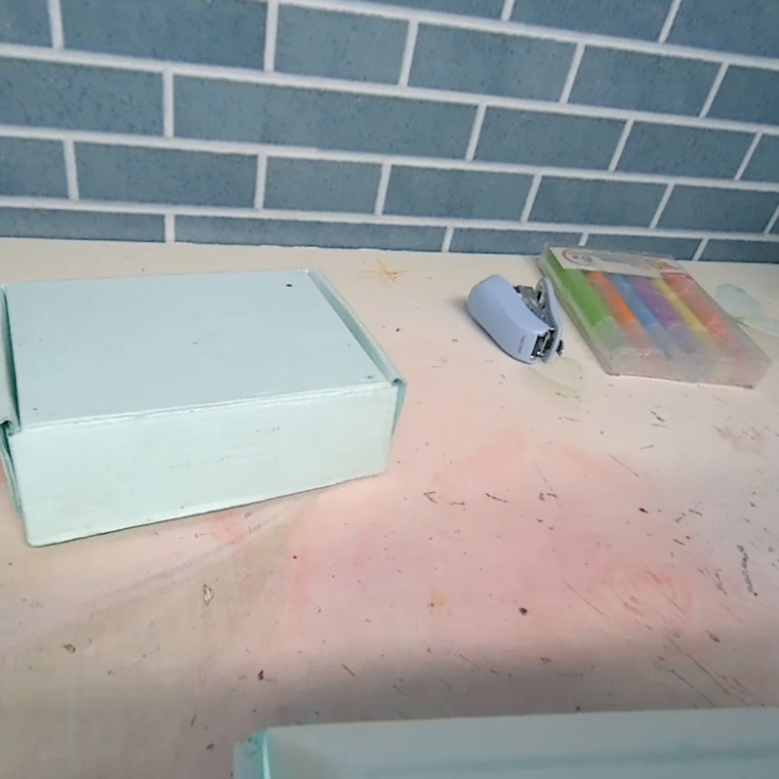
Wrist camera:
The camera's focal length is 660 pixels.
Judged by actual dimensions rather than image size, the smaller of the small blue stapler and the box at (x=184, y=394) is the small blue stapler.
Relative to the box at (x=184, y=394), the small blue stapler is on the right in the image.
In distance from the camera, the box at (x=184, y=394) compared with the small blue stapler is closer.
